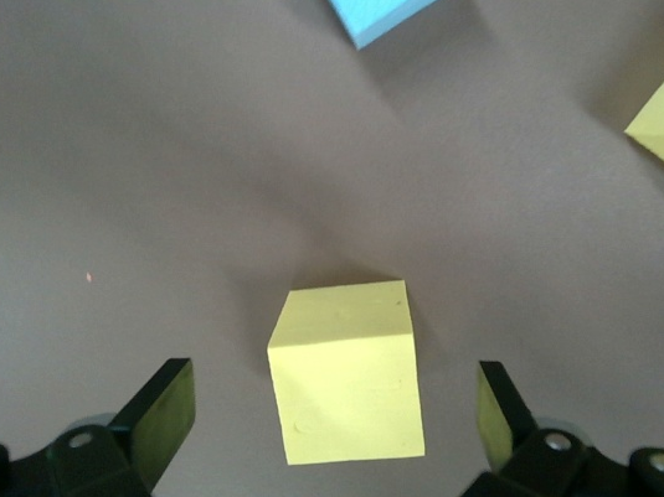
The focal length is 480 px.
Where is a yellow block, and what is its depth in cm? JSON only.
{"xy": [340, 348], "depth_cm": 20.3}
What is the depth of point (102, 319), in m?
0.265
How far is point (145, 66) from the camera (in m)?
0.234
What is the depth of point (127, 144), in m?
0.243
